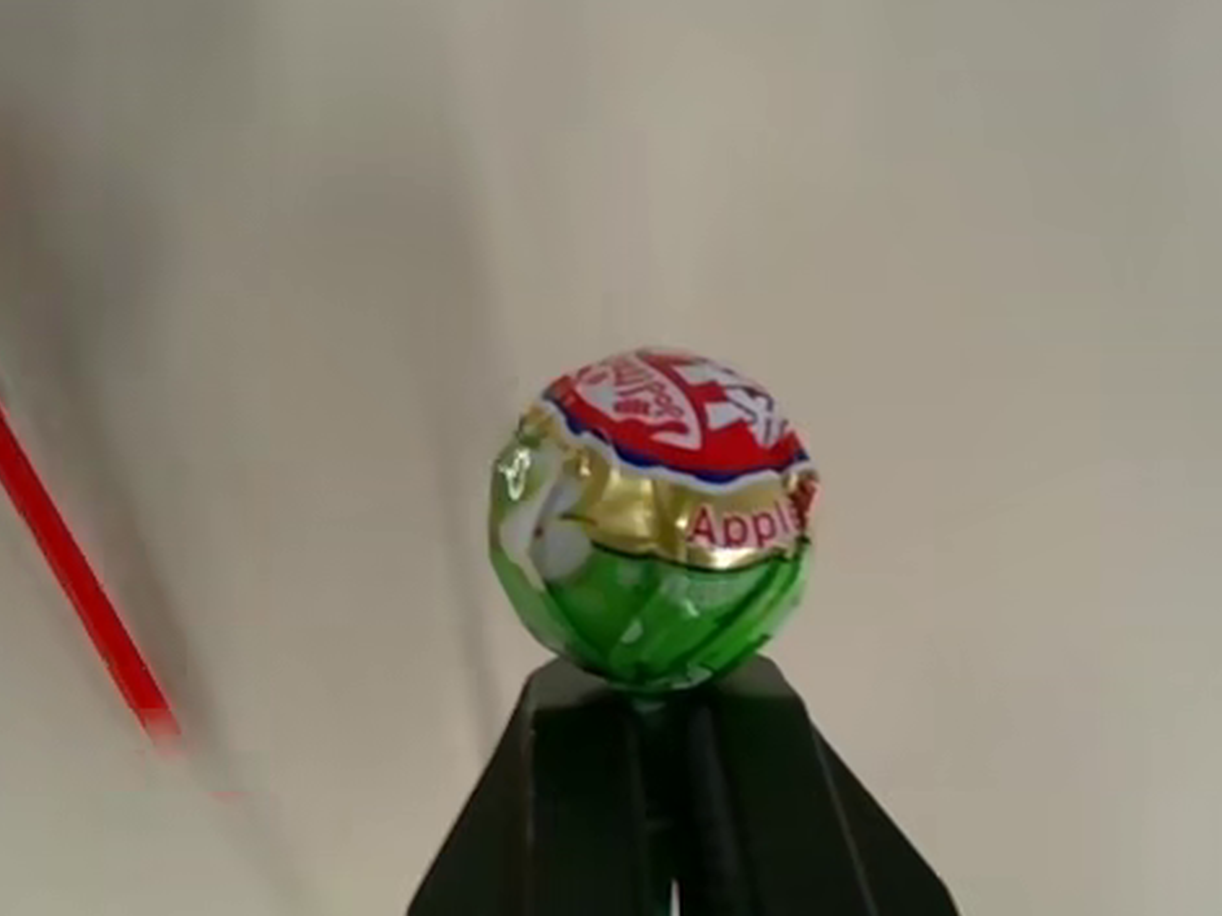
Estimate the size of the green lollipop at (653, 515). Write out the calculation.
Physical size ≈ 2.6 cm
Edge pixels: (509, 438), (800, 594)
Size in the image = √((800 - 509)² + (594 - 438)²) = 330 px
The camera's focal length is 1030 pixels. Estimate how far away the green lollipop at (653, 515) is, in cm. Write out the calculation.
Distance = focal length · physical size / size in the image = 1030 · 2.6 / 330 = 8.1 cm
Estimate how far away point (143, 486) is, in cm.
13.6
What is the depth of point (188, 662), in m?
0.134
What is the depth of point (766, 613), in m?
0.078
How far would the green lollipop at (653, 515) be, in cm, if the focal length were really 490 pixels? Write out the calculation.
Distance = focal length · physical size / size in the image = 490 · 2.6 / 330 = 3.9 cm
